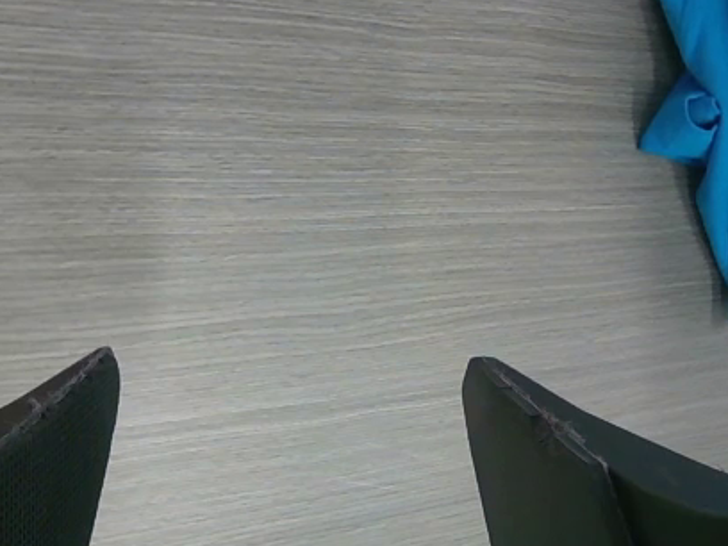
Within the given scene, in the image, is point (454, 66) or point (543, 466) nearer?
point (543, 466)

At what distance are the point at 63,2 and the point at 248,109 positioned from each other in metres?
0.092

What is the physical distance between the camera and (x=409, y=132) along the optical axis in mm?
372

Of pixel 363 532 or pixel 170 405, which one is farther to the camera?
pixel 363 532

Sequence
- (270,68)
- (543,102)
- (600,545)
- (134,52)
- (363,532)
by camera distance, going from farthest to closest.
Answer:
1. (543,102)
2. (363,532)
3. (270,68)
4. (134,52)
5. (600,545)

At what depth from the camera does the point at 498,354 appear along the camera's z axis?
1.339ft

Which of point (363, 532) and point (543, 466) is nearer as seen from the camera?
point (543, 466)

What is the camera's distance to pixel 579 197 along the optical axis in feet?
1.396

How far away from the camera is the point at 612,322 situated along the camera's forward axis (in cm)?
44.5

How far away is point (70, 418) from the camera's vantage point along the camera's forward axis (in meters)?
0.113

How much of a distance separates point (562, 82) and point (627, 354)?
0.569 feet

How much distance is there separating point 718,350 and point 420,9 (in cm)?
30.9

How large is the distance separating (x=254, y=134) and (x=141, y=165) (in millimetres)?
56

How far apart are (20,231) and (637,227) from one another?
1.164 feet

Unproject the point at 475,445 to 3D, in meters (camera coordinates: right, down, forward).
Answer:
(0.022, 0.035, 0.142)

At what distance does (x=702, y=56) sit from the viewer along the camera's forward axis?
41.2 cm

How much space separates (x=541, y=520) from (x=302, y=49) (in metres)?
0.283

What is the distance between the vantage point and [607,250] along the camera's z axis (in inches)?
17.28

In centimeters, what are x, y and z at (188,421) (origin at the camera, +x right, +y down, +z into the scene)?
(-8.4, 7.1, 33.0)

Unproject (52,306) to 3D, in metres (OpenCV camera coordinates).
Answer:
(-0.137, 0.015, 0.298)

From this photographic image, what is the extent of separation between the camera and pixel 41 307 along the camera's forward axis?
0.296 m

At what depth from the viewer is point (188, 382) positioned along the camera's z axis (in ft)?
1.078

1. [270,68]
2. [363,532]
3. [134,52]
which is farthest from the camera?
[363,532]
